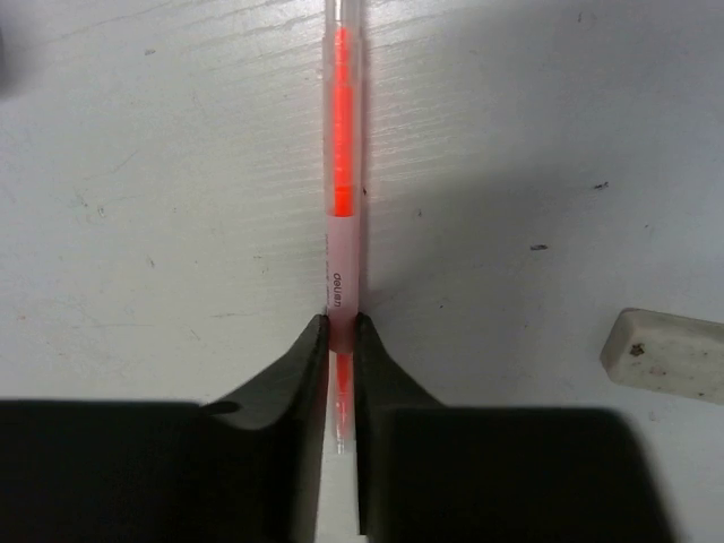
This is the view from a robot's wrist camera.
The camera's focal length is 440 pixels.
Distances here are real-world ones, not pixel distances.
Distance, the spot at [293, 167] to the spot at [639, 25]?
Approximately 8.9 centimeters
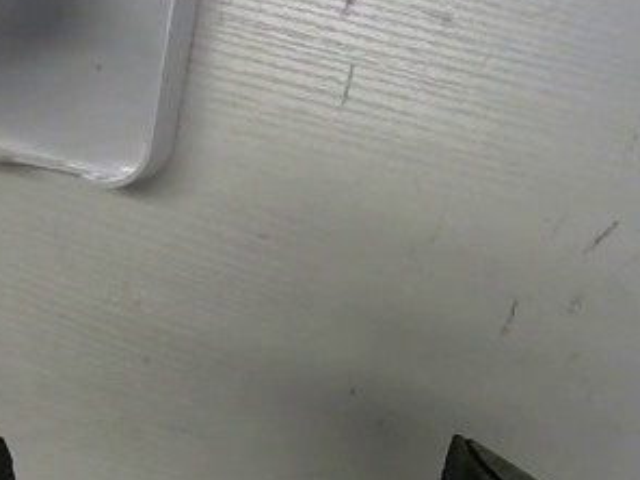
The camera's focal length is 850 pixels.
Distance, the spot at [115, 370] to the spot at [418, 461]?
Approximately 12.7 centimeters
